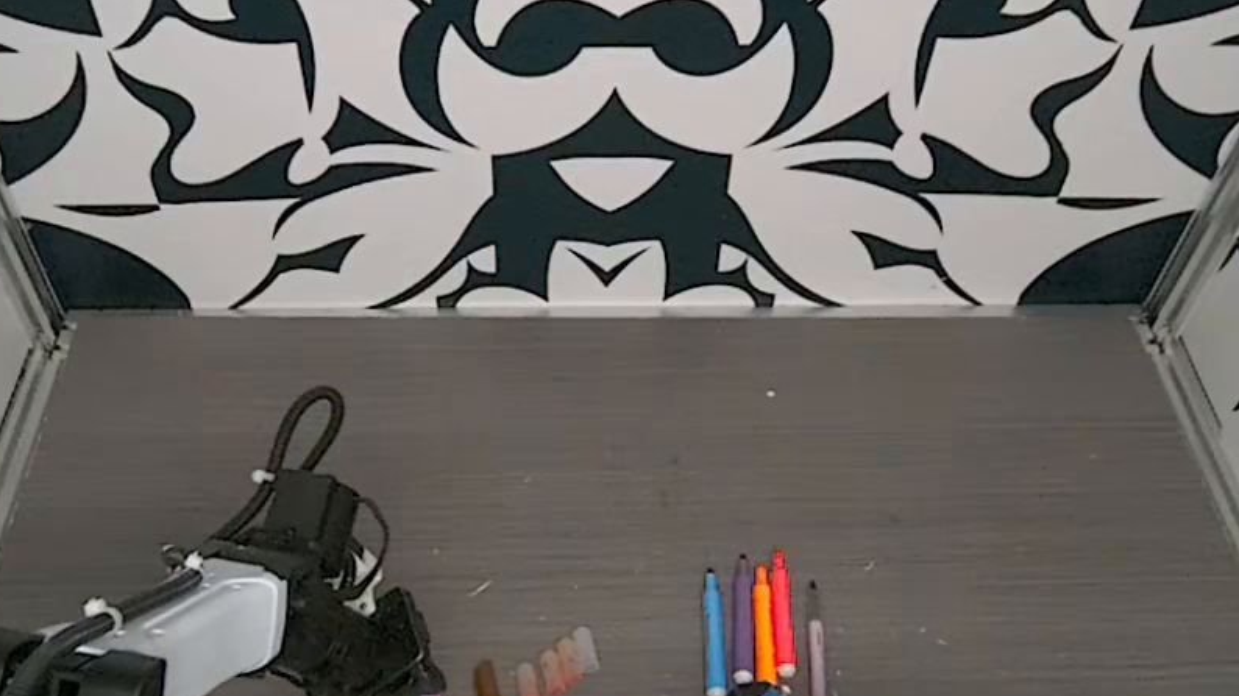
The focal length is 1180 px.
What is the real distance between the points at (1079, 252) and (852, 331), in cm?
24.4
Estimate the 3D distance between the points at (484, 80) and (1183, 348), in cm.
79.8
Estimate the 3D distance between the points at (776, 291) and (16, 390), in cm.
80.7
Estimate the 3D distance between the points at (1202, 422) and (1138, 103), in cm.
33.6
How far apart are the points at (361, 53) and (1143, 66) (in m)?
0.700
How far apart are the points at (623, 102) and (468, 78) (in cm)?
14.4
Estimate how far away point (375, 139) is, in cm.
111.6
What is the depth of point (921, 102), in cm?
109.7
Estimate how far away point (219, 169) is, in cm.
113.7
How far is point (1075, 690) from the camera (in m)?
0.990
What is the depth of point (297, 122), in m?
1.096
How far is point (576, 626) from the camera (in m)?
0.991
